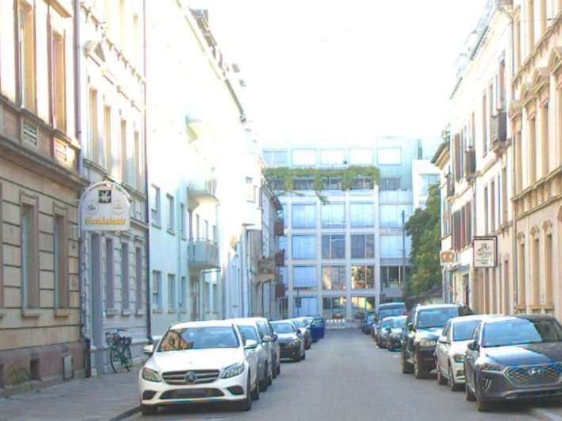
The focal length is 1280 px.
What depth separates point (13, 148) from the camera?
2402 centimetres

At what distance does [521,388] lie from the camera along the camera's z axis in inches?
773

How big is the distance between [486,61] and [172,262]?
14.2 metres

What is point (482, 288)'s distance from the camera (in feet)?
168

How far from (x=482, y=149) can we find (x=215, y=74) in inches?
658

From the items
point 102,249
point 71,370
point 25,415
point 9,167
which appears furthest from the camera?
point 102,249

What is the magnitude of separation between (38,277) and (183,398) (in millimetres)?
7162

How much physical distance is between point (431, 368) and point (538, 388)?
11622 mm

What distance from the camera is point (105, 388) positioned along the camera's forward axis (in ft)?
91.6

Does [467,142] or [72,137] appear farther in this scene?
[467,142]

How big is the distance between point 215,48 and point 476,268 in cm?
1901

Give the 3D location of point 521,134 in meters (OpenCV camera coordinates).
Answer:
(7.68, -2.32, 40.76)

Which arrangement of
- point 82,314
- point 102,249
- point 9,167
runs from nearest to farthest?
1. point 9,167
2. point 82,314
3. point 102,249

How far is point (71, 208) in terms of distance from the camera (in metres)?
30.2

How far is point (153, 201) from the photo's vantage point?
141ft

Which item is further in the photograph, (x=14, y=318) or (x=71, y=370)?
(x=71, y=370)

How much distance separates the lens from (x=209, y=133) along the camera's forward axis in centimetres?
5592

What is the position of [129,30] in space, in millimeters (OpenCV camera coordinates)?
(-4482, -5083, 39213)

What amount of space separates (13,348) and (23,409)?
3.45 meters

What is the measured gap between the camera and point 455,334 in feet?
88.1

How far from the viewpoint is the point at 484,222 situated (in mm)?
51445

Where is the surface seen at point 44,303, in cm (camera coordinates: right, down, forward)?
(-492, 185, 2719)

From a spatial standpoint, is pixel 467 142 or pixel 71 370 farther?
pixel 467 142
